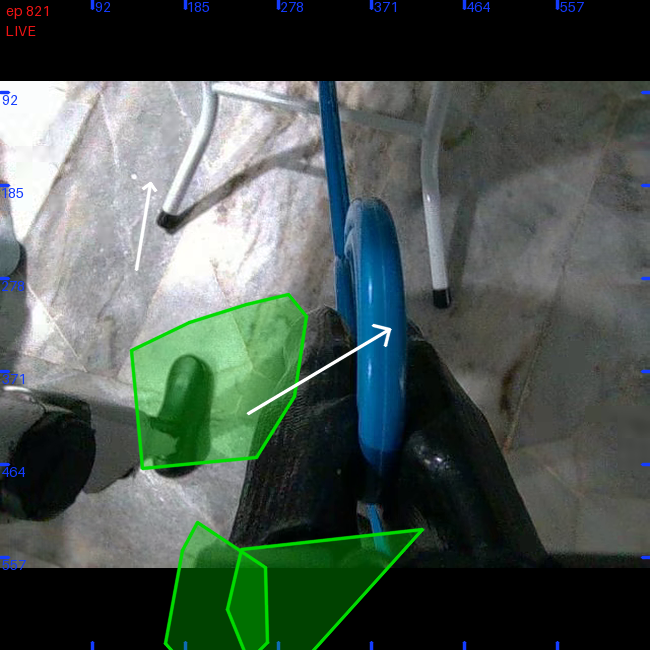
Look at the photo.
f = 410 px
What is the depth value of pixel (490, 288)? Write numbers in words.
sixty-four centimetres
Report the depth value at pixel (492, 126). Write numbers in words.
sixty-eight centimetres
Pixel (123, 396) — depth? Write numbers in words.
sixty-nine centimetres
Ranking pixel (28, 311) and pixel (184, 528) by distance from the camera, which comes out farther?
pixel (28, 311)
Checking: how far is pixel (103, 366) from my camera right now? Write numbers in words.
seventy centimetres
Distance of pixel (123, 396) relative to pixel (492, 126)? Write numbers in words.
seventy-six centimetres
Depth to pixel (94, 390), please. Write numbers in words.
seventy centimetres
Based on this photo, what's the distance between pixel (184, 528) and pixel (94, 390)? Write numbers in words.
twenty-seven centimetres
